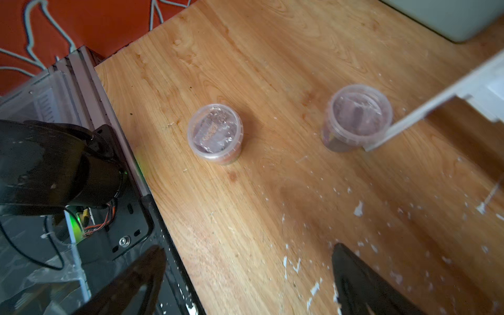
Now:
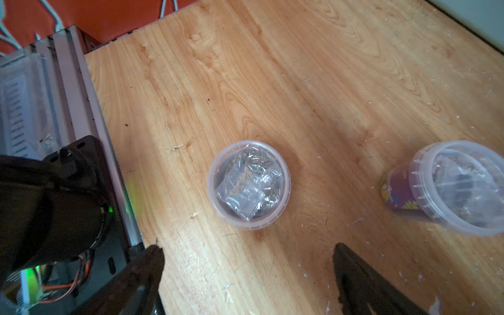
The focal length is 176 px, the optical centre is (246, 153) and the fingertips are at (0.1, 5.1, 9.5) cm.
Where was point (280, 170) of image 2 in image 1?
[234, 121]
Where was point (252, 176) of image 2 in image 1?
[217, 127]
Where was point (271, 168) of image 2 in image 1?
[229, 120]
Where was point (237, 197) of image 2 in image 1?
[207, 141]
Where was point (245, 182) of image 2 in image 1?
[212, 131]
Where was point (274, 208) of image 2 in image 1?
[231, 143]
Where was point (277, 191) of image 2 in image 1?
[233, 133]
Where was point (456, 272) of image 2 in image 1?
[375, 183]
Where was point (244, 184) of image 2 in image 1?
[212, 132]
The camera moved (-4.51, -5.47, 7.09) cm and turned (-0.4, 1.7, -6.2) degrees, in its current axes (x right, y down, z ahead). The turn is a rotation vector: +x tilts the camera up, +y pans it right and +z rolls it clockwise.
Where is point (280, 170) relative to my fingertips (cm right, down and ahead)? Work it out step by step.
Match in image 1: (234, 121)
Lens distortion: small
Without the rotation = (234, 121) rotated by (0.4, -1.7, 6.2) degrees = (232, 118)
Disparity in y = 118 − 170 = -52 px
Pixels from centre = 118 − 153 = -35 px
Depth = (focal length × move down − pixels from centre × move ahead) / disparity = (176 × (-5.47) − (-35) × 7.09) / (-52) = (-962.72 − (-248.15)) / (-52) = -714.57 / (-52) = 13.7 cm
Right of the camera = (x − centre x) × depth / focal length = (280 − 246) × 13.7 / 176 = 2.6 cm
Down from the camera = (y − centre y) × depth / focal length = (170 − 153) × 13.7 / 176 = 1.3 cm
From the fingertips = (right, down, depth) − fingertips = (2.6, 1.3, 13.7) − (0.1, 5.1, 9.5) = (2.5, -3.8, 4.2) cm
Between the fingers? no
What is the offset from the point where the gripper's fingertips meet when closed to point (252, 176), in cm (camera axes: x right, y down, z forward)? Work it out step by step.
Match in image 1: (217, 127)
Lens distortion: small, but non-square pixels can throw off triangulation
Depth ≈ 14.7 cm
Right of the camera = (x − centre x) × depth / focal length = (252 − 246) × 14.7 / 176 = 0.5 cm
Down from the camera = (y − centre y) × depth / focal length = (176 − 153) × 14.7 / 176 = 1.9 cm
From the fingertips = (right, down, depth) − fingertips = (0.5, 1.9, 14.7) − (0.1, 5.1, 9.5) = (0.4, -3.2, 5.2) cm
Between the fingers? no
